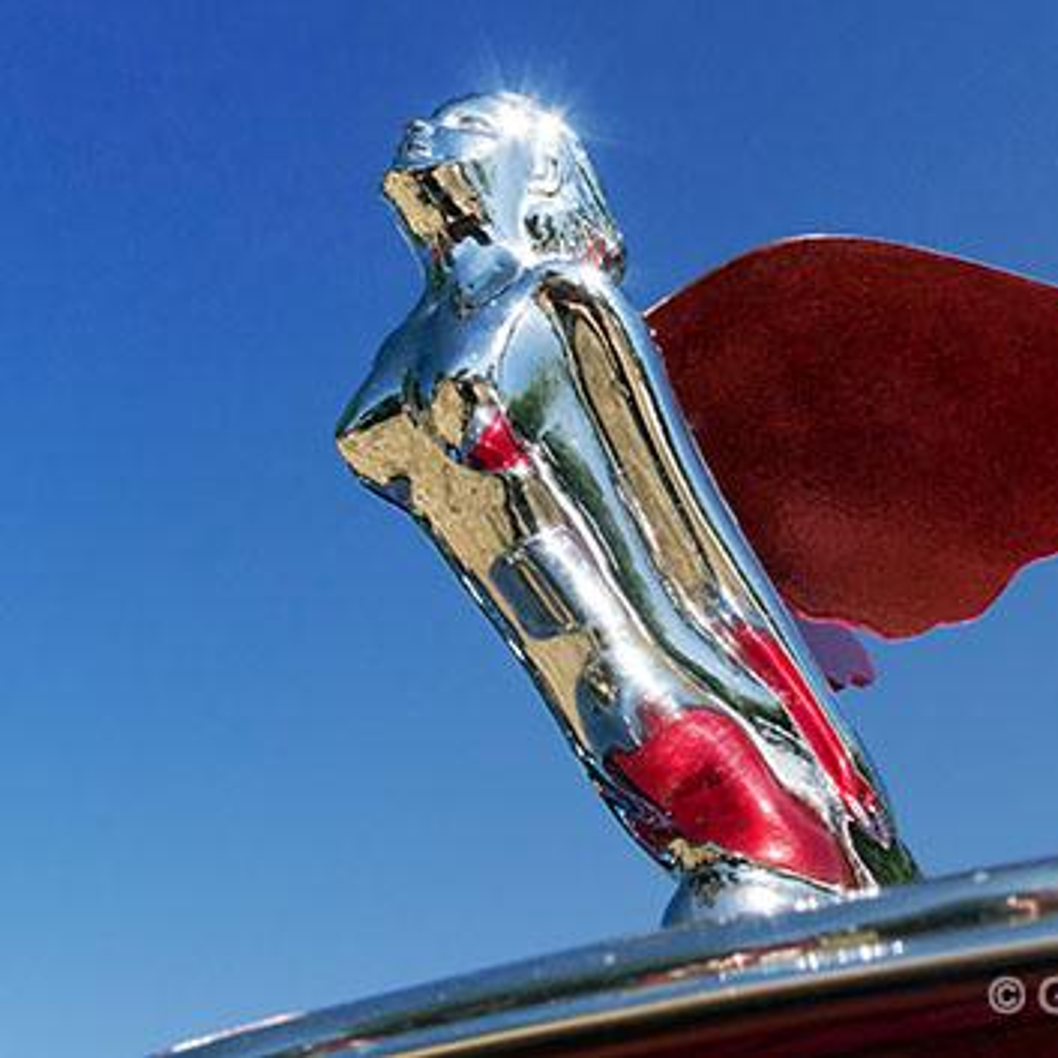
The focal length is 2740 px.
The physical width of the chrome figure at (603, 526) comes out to 3.8 centimetres.
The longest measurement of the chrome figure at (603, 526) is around 12.4 centimetres.
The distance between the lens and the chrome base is 35.7 centimetres.
